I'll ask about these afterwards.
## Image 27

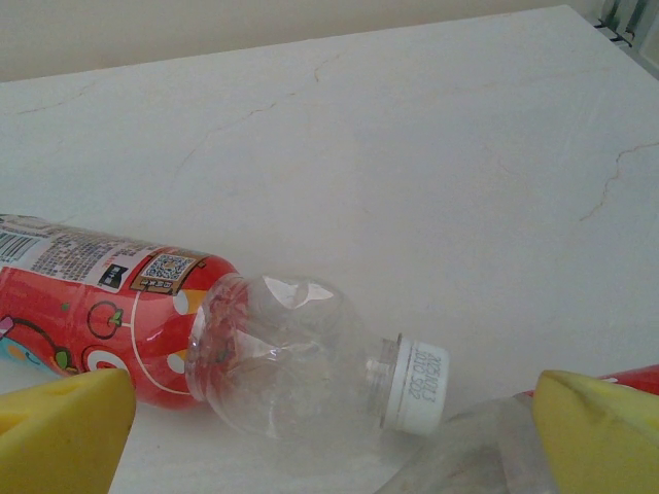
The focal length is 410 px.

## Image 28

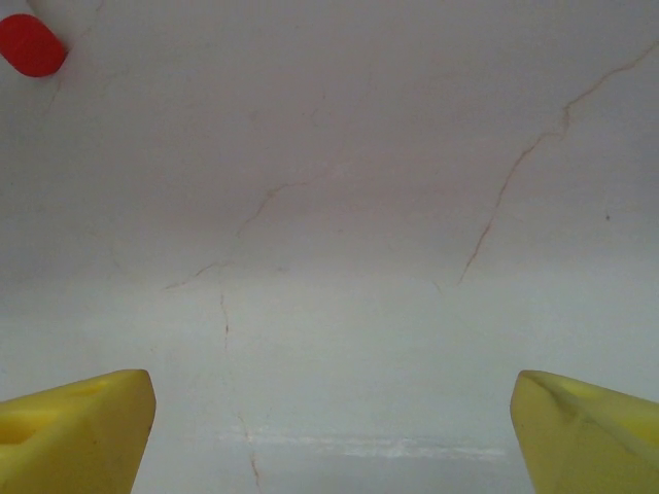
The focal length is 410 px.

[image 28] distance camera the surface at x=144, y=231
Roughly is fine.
roughly 0.23 m
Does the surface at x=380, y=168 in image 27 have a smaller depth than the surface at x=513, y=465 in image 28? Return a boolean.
false
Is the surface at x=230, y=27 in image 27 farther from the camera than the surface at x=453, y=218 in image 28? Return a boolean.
true
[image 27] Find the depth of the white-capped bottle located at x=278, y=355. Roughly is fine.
roughly 0.13 m
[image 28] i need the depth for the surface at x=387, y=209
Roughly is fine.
roughly 0.19 m
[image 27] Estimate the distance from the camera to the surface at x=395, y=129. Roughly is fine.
roughly 0.28 m
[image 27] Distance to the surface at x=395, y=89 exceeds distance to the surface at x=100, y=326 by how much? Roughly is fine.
roughly 0.18 m
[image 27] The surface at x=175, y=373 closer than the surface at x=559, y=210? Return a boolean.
true
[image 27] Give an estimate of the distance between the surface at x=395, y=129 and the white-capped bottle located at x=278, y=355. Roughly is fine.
roughly 0.20 m
